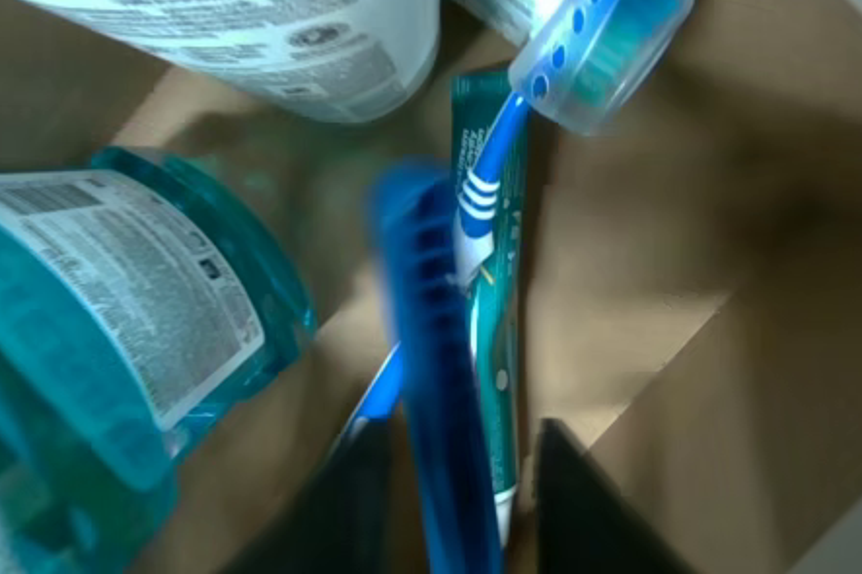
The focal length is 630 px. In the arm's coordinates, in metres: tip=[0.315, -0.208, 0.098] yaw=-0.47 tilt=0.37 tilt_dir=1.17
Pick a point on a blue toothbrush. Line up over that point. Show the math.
Blue toothbrush: at (578, 69)
Spot straight below the gripper: (469, 331)
Gap right in the picture: about 0.022 m
Gap up in the picture: about 0.063 m
Picture right, in the arm's axes = (cos(yaw), sin(yaw)) = (cos(-0.47), sin(-0.47)) = (0.892, -0.453)
Picture up, in the arm's axes = (-sin(yaw), cos(yaw)) = (0.453, 0.892)
Move = gap right * picture right + gap up * picture up = 0.022 * (0.892, -0.453) + 0.063 * (0.453, 0.892) = (0.048, 0.046) m
Target = tip + move = (0.315, -0.208) + (0.048, 0.046) = (0.363, -0.162) m
Distance to move = sqrt(0.048^2 + 0.046^2) = 0.066 m
Lined up to begin with (within 0.02 m)? 0.066 >= 0.02, so no
